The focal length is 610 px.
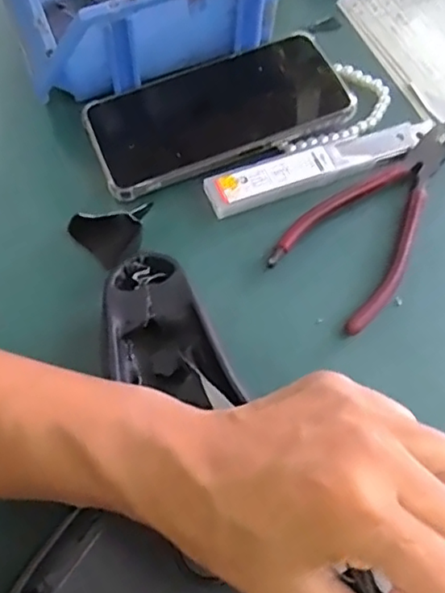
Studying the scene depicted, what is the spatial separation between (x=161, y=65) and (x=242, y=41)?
5.8 cm

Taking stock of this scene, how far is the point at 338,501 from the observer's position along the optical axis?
195 millimetres

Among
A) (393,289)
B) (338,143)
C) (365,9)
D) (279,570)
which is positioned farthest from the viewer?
(365,9)

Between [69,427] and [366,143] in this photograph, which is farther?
[366,143]

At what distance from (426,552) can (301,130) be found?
0.873 ft

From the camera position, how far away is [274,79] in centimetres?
44.1

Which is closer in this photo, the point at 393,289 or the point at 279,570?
the point at 279,570

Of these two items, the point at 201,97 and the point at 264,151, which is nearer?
the point at 264,151

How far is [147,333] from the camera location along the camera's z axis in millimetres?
305

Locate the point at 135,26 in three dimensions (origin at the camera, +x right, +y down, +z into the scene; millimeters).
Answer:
(-54, -166, 366)

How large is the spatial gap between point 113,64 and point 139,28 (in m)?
0.032

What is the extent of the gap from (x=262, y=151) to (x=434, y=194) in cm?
10.9

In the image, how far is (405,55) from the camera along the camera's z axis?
442 mm

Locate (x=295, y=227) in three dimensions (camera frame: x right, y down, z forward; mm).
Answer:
(43, -42, 370)

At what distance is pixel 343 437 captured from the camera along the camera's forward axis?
21.2 cm

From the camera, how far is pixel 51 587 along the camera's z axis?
244 millimetres

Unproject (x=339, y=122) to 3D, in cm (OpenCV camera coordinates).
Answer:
(7.5, -11.3, 39.7)

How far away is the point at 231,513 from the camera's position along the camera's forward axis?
0.678 ft

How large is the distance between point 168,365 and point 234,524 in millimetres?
105

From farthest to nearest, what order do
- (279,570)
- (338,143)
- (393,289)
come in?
1. (338,143)
2. (393,289)
3. (279,570)

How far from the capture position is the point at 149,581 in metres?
0.259

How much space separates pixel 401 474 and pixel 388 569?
2.9cm

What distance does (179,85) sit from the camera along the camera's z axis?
0.418m
